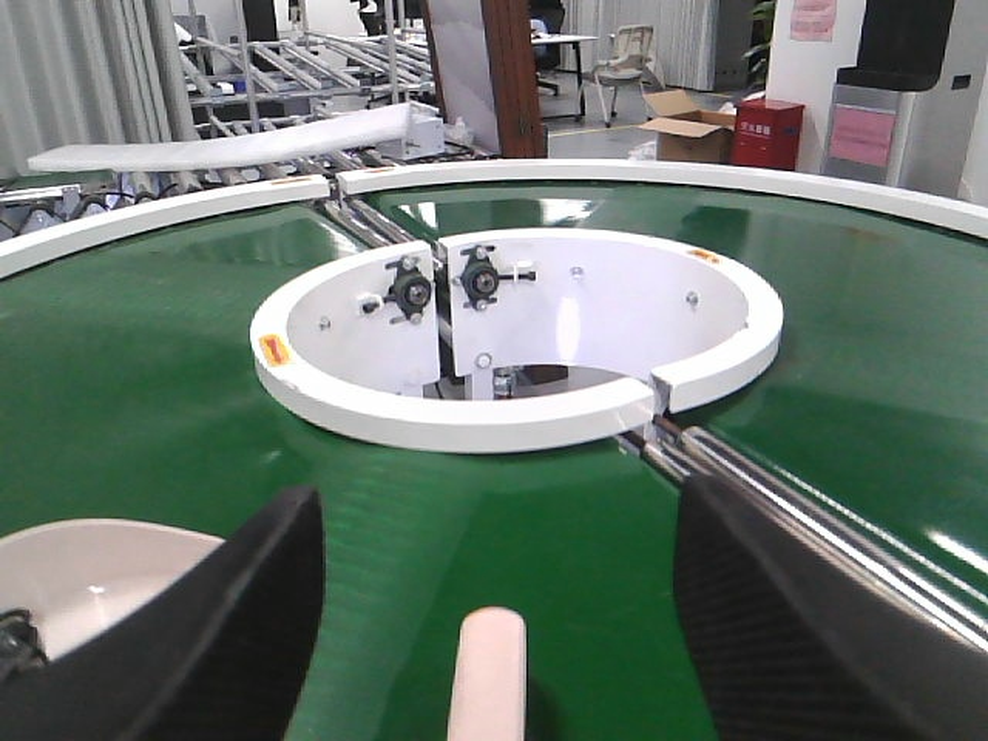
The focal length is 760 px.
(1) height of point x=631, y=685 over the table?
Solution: 0.0cm
